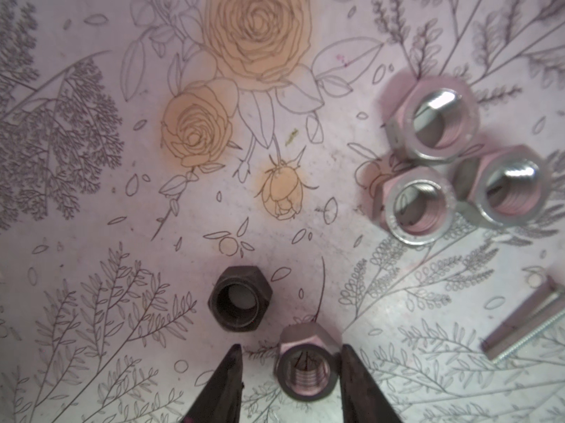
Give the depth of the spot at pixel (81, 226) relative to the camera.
The depth is 0.096 metres.
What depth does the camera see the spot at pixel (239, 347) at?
Roughly 0.087 metres.
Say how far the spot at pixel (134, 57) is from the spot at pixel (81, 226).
The distance is about 0.063 metres.
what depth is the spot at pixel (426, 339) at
Looks like 0.088 metres.
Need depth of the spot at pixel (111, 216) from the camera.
0.095 metres or so.
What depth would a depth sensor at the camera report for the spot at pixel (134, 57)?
Estimated at 0.088 metres.
